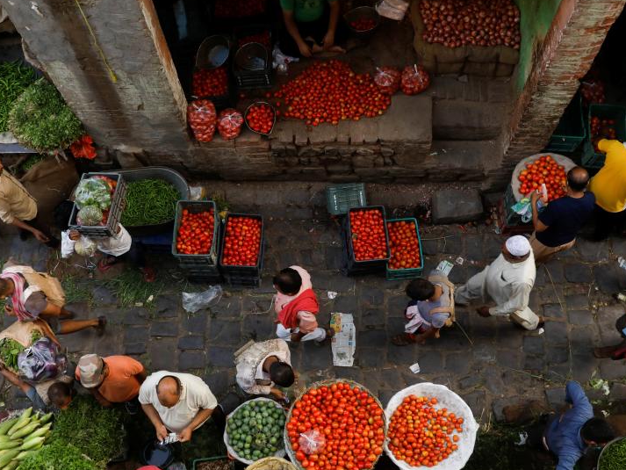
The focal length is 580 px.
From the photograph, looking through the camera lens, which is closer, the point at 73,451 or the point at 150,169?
the point at 73,451

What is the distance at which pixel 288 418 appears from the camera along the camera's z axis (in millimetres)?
5710

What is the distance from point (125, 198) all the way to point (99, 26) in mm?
2077

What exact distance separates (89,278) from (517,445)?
568 cm

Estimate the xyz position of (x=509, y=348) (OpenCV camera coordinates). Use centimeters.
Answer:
(241, 139, 699)

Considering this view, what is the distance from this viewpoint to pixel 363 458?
18.2 ft

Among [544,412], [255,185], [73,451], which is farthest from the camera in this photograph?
[255,185]

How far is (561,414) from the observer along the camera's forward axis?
19.3ft

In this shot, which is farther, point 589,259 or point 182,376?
point 589,259

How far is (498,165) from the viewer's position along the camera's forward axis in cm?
764

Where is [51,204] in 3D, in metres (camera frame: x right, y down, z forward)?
(-3.52, -0.41, 7.83)

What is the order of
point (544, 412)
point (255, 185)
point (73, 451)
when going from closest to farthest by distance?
point (73, 451) → point (544, 412) → point (255, 185)

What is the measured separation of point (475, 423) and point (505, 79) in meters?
4.59

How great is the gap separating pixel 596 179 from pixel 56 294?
6353 mm

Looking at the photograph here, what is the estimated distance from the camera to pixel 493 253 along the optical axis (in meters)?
7.62

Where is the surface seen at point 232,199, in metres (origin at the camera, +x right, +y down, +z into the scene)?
(-1.13, -0.49, 8.12)

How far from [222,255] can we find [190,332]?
1.05 m

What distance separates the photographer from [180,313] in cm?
734

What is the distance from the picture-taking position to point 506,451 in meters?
6.39

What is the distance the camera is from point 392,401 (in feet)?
19.6

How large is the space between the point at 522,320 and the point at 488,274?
84cm

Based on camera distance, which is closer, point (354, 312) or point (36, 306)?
point (36, 306)

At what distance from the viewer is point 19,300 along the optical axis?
607 cm
